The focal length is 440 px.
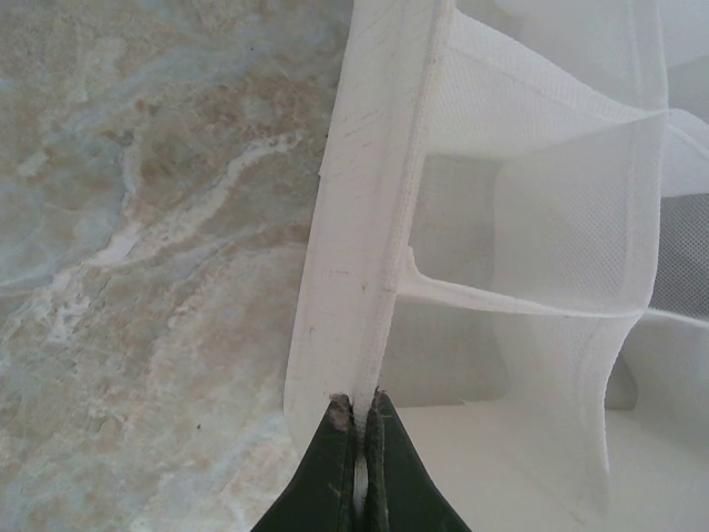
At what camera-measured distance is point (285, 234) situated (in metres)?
0.179

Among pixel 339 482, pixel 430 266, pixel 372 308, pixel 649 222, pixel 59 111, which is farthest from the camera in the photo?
pixel 430 266

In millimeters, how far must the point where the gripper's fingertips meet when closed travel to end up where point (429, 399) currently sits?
106

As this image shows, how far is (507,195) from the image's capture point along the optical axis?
0.614 ft

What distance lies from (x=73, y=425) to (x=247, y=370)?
6.4 centimetres

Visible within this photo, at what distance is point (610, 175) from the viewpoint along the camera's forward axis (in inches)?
5.56

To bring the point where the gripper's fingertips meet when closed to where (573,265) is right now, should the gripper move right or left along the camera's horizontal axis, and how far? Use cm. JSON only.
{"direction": "right", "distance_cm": 7.5}

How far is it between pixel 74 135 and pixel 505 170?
0.170 meters

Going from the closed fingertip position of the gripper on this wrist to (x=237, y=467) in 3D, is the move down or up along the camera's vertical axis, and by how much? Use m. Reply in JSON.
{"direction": "down", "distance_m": 0.048}

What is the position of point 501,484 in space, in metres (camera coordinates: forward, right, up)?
(0.150, 0.051, -0.075)

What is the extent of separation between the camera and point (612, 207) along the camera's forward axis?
140 mm

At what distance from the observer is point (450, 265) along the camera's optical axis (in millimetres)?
195

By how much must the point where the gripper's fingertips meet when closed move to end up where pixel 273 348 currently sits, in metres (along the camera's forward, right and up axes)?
(0.083, -0.034, 0.000)

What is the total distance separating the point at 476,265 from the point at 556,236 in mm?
44

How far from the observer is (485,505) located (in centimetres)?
14.1

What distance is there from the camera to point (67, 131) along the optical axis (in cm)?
15.4

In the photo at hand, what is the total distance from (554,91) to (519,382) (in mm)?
117

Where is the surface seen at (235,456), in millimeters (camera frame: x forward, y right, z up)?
(174, -48, -76)

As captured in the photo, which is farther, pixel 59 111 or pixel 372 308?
pixel 59 111

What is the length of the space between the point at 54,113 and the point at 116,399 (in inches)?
4.16

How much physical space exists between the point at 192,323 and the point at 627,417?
0.692 ft

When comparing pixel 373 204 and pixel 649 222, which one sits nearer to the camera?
pixel 373 204

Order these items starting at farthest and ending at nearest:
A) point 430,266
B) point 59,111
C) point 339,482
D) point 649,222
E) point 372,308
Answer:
point 430,266, point 59,111, point 649,222, point 372,308, point 339,482

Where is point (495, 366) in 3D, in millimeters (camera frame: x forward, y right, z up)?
(195, 64, -44)

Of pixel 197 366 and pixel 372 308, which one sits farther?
pixel 197 366

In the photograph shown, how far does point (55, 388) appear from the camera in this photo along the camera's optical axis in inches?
6.07

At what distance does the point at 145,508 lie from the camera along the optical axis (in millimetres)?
164
